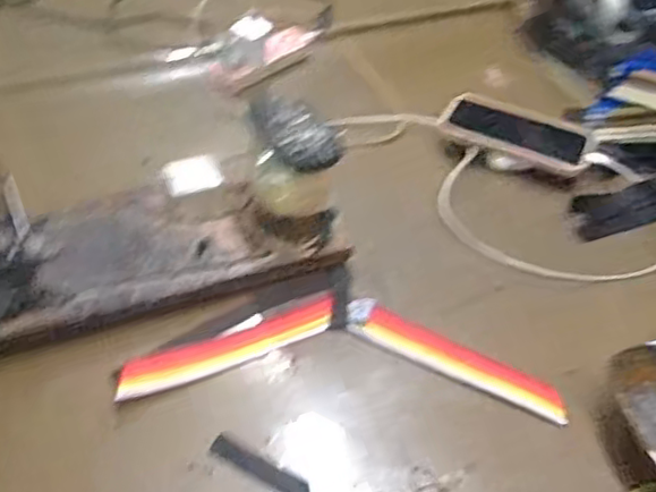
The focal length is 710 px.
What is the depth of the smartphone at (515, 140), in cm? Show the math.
Opposite edges: (439, 116), (588, 166)
Physical span parallel to the image plane ≈ 16.6 cm
Span in the image = √((588 - 439)² + (166 - 116)²) = 157 px
Depth = focal length × physical span / span in the image = 710 × 16.6 / 157 = 75.1 cm
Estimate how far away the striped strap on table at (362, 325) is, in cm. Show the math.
Opposite edges: (118, 369), (559, 392)
Physical span parallel to the image plane ≈ 35.4 cm
Span in the image = √((559 - 118)² + (392 - 369)²) = 442 px
Depth = focal length × physical span / span in the image = 710 × 35.4 / 442 = 56.9 cm
